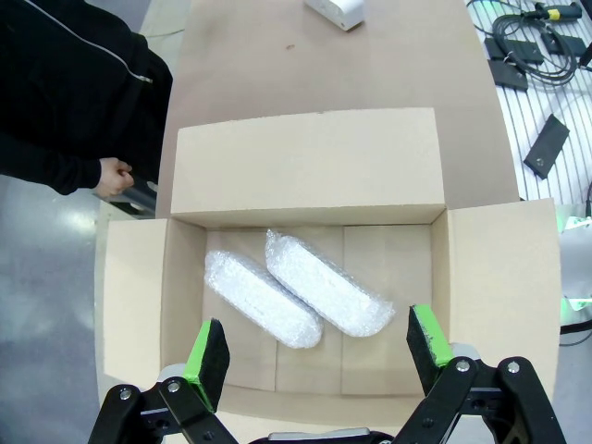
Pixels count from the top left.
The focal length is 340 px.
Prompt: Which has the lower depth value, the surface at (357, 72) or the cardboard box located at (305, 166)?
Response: The cardboard box located at (305, 166) is in front.

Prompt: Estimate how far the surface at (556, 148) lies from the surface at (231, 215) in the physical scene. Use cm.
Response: Roughly 65.5 centimeters in a straight line.

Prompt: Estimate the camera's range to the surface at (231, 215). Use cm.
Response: I'd say 42.3 centimeters.

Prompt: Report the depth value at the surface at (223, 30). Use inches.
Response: It's 23.5 inches away.

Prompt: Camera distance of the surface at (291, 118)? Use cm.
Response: Looks like 40.3 centimeters.

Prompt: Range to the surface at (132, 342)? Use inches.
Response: Close to 16.0 inches.

